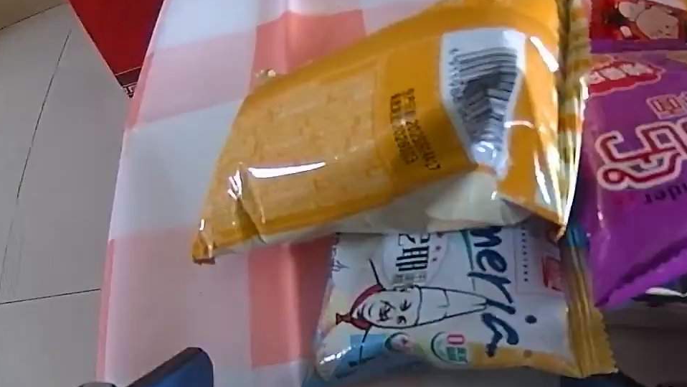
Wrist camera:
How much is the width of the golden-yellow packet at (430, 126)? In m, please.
Approximately 0.052m.

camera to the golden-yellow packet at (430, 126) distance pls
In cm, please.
Approximately 11.8cm.

